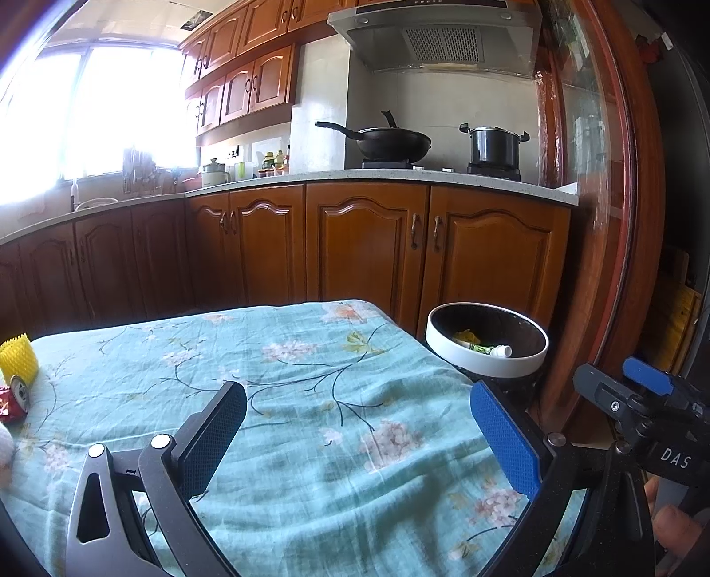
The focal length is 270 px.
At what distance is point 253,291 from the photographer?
48.24 inches

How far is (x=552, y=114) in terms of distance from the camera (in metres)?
0.794

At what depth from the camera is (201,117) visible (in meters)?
1.374

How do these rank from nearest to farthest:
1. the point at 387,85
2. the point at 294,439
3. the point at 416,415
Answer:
1. the point at 294,439
2. the point at 416,415
3. the point at 387,85

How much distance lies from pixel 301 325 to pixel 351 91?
1218 millimetres

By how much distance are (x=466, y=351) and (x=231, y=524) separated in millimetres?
315

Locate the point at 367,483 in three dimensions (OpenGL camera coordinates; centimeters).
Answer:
(0.6, -13.4, -17.6)

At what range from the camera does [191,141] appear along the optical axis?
1557 millimetres

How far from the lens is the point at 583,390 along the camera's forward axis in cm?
11.3

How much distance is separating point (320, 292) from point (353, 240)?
256mm

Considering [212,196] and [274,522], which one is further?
[212,196]

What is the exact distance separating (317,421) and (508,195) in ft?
2.532

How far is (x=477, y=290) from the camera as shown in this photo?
81.7cm

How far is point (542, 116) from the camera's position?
2.782ft

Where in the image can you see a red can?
(13, 400)

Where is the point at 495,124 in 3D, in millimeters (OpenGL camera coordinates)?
(664, 892, -1018)

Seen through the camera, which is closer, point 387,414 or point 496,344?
point 387,414

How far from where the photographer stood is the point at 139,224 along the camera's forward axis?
106.3 centimetres
